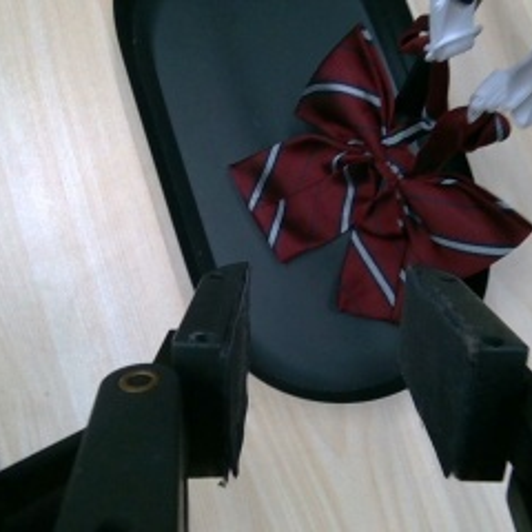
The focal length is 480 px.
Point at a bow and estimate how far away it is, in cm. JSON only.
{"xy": [340, 182], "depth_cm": 26.9}
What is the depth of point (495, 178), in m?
0.281
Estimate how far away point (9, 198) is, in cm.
27.7
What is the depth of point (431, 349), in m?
0.084
